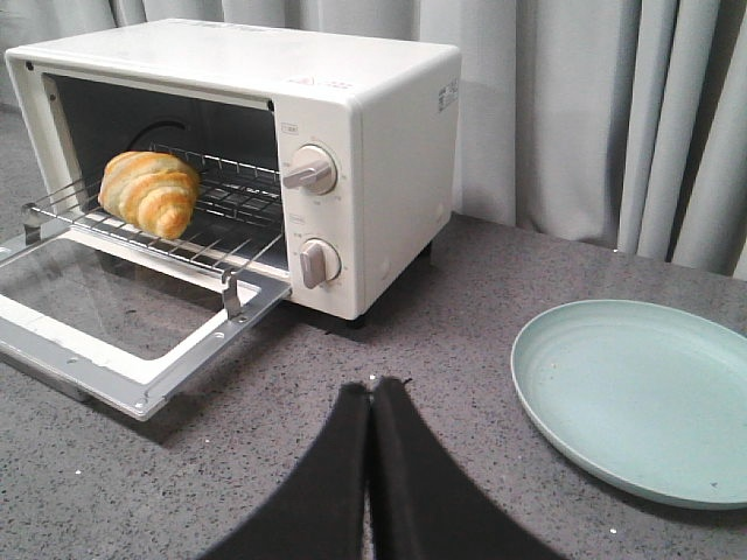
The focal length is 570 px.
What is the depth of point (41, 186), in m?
0.786
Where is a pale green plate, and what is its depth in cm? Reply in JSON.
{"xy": [632, 385], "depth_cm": 44.1}
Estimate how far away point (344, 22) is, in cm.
67.8
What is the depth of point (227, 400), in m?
0.432
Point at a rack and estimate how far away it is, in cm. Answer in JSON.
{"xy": [235, 228], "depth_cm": 60.4}
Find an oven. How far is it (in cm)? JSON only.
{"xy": [318, 137], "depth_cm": 40.4}
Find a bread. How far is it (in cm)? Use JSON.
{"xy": [148, 187], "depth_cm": 49.2}
